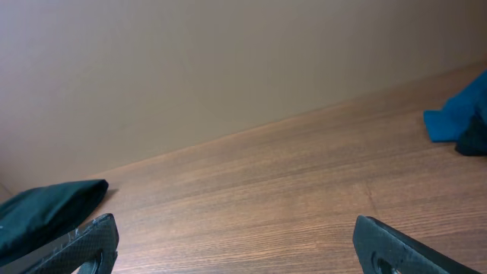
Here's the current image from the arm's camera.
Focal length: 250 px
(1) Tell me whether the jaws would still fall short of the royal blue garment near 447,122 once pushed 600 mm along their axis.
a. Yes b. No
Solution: b. No
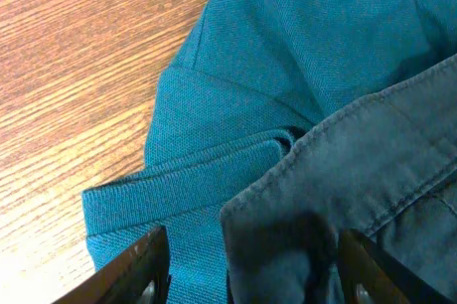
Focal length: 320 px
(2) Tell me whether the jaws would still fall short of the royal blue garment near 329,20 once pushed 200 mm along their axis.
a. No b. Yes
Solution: a. No
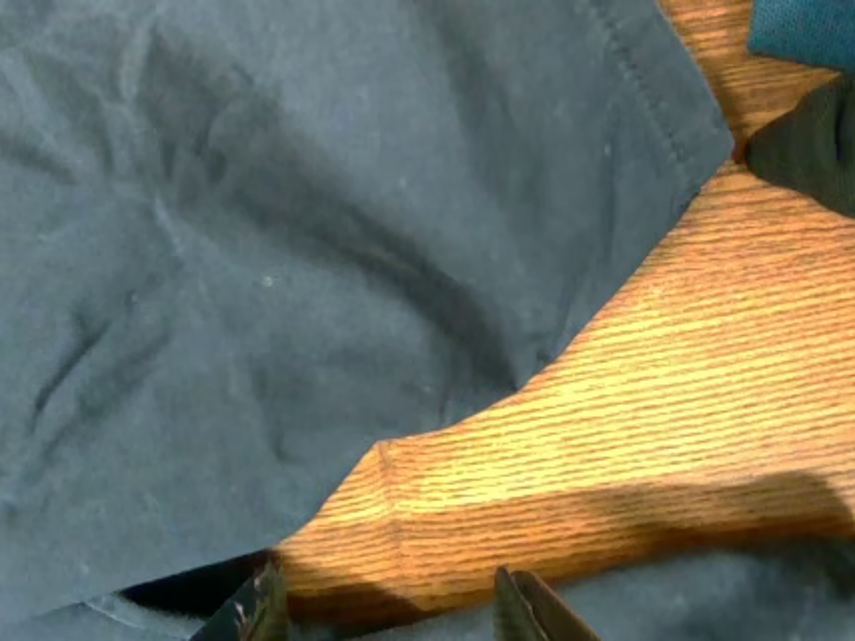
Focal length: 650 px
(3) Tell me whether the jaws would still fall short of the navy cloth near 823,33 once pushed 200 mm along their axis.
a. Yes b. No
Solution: b. No
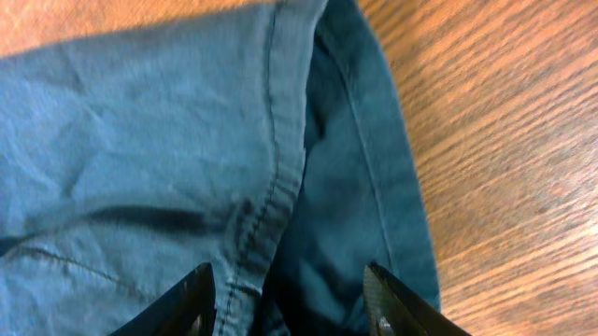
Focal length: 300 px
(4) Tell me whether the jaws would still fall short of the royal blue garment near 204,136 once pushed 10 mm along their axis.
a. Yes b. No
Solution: a. Yes
